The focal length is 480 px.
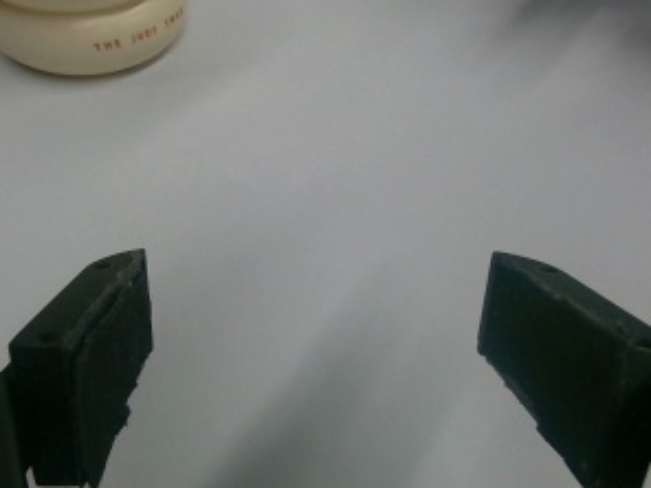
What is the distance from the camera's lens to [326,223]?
200 mm

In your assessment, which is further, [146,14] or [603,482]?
[146,14]

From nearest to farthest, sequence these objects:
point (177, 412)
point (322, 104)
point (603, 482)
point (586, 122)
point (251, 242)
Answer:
1. point (603, 482)
2. point (177, 412)
3. point (251, 242)
4. point (322, 104)
5. point (586, 122)

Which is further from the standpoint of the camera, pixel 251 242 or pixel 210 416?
pixel 251 242

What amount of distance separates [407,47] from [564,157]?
10.6cm

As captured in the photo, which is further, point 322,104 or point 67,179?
point 322,104

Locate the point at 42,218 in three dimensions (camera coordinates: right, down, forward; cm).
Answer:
(-11.1, -1.0, 17.7)

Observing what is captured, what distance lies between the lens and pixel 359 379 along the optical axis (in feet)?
0.54

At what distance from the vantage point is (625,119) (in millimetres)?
276

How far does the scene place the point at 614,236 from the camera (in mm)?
224

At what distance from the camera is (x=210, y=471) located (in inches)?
5.47

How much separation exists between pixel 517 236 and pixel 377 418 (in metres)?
0.10

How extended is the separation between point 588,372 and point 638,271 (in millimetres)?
166

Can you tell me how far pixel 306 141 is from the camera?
226 millimetres

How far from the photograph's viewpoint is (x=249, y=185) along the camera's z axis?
8.05 inches

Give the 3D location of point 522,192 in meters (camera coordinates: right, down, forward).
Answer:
(0.090, -0.024, 0.230)

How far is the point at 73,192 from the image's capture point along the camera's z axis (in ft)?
0.61

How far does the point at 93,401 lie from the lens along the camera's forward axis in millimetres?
67

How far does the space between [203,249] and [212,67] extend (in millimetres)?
115

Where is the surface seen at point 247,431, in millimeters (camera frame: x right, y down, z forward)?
(-25, 59, 147)

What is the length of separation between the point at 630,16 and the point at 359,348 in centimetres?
32.0

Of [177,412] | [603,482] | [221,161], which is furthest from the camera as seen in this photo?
[221,161]

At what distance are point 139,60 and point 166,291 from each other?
0.13 meters
